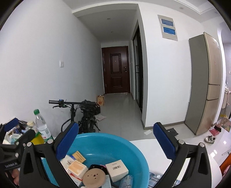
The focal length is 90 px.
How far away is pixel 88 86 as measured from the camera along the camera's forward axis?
7.427 feet

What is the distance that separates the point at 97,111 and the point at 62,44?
1734 mm

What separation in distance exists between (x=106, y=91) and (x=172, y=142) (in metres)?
4.242

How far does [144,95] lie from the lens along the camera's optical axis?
5.172ft

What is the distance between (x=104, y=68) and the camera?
3.959 m

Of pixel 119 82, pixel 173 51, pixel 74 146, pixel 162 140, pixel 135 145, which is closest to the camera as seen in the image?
pixel 162 140

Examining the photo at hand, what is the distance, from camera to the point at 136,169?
19.7 cm

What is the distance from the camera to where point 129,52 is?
3.238 m

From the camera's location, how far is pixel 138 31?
5.854ft

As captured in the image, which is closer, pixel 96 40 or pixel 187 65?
pixel 187 65

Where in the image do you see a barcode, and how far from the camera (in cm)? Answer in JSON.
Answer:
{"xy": [116, 168], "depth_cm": 21.7}

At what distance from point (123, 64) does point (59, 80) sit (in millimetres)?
3238

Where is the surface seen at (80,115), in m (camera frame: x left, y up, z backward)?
(0.692, -0.388, -1.669)

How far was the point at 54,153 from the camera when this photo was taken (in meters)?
0.052

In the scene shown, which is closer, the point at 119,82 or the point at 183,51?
the point at 183,51

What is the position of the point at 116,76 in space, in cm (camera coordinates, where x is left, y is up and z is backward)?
(-9.8, 94.4, -401.0)

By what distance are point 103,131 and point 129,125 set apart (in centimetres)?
54.8

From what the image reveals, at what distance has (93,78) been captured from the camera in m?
2.613
